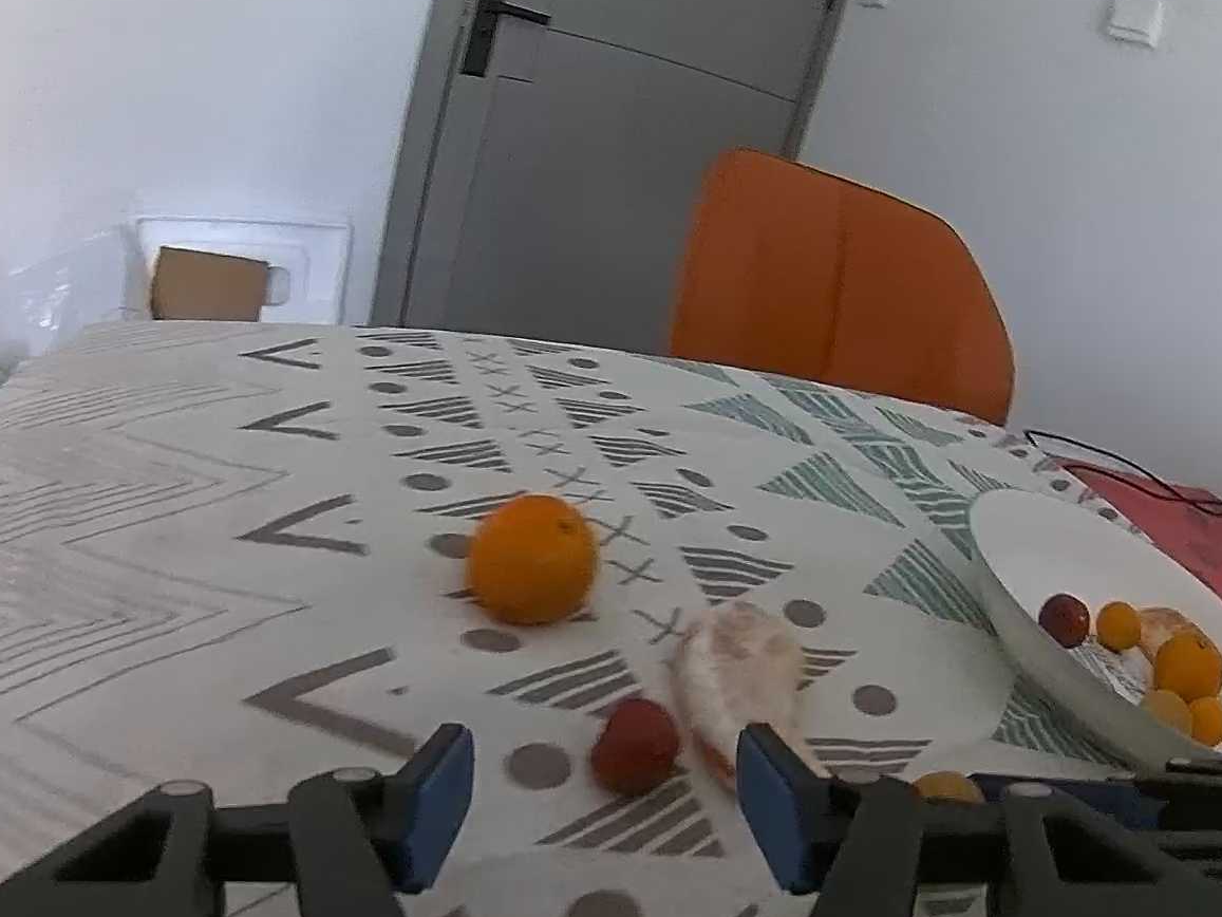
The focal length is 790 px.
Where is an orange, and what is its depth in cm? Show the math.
Location: (533, 558)
Edge pixels: (465, 559), (599, 559)
Size in the image = 599 − 465 = 134 px
Actual size ≈ 4.1 cm
Distance from the camera = focal length × actual size ÷ size in the image = 790 × 4.1 ÷ 134 = 24.2 cm
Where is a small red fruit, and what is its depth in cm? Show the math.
Location: (636, 745)
Edge pixels: (615, 794), (659, 705)
Size in the image = √((659 − 615)² + (794 − 705)²) = 99 px
Actual size ≈ 2.6 cm
Distance from the camera = focal length × actual size ÷ size in the image = 790 × 2.6 ÷ 99 = 20.7 cm
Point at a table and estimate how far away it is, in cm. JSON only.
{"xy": [90, 526], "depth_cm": 22.5}
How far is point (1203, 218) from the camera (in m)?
0.77
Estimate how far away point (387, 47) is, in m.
1.25
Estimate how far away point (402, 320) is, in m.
1.59
